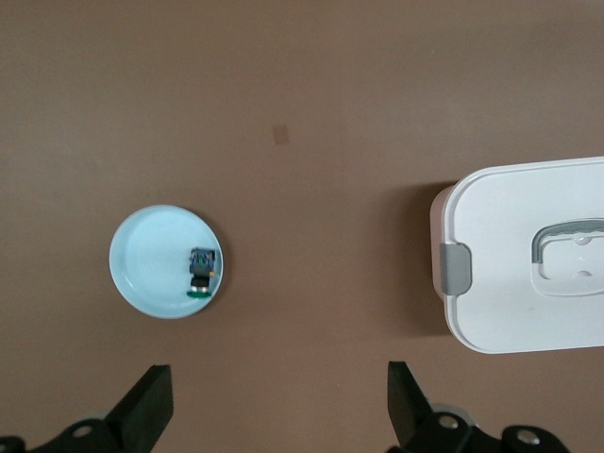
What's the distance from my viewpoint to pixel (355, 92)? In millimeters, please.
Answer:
About 566mm from the camera.
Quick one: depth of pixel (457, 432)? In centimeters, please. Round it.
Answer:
Maybe 10cm.
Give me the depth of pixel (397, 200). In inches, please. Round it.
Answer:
Its depth is about 23in.
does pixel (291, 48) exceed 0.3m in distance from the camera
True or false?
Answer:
true
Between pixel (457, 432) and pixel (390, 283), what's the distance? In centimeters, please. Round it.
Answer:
The distance is about 52cm.
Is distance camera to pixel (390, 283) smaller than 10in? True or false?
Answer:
false
